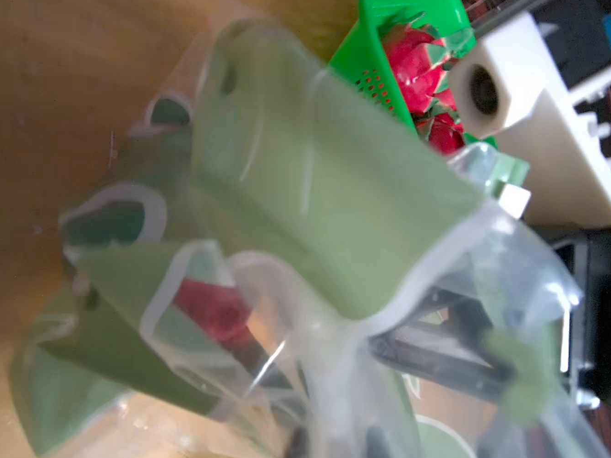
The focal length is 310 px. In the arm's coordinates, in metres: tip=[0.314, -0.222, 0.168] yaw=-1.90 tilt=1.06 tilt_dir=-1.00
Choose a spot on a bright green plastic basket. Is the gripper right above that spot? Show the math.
Bright green plastic basket: pixel (387, 6)
Where the gripper would land: (151, 402)
Gap right in the picture ≈ 0.150 m
Gap up in the picture ≈ 0.377 m
Picture right, in the arm's axes = (cos(yaw), sin(yaw)) = (cos(-1.90), sin(-1.90)) = (-0.323, -0.946)
Picture up, in the arm's axes = (-sin(yaw), cos(yaw)) = (0.946, -0.323)
Move = gap right · picture right + gap up · picture up = 0.150 · (-0.323, -0.946) + 0.377 · (0.946, -0.323) = (0.308, -0.264) m
New position = tip + move = (0.314, -0.222) + (0.308, -0.264) = (0.622, -0.486) m
Length of the move = √(0.308² + (-0.264)²) = 0.406 m
Lined up (within 0.02 m)? 0.406 ≥ 0.02, so no
